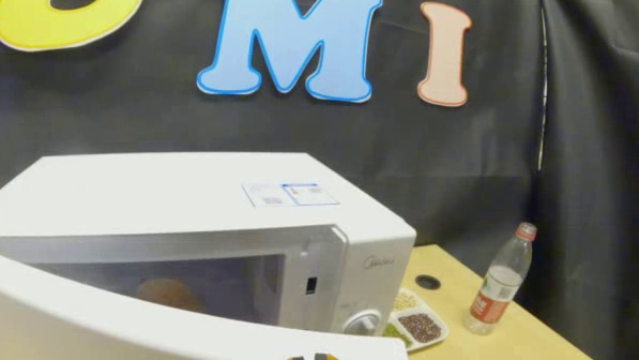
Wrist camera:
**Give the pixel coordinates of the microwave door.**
x=137, y=350

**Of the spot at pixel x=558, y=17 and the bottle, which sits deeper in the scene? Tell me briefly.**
Probably the spot at pixel x=558, y=17.

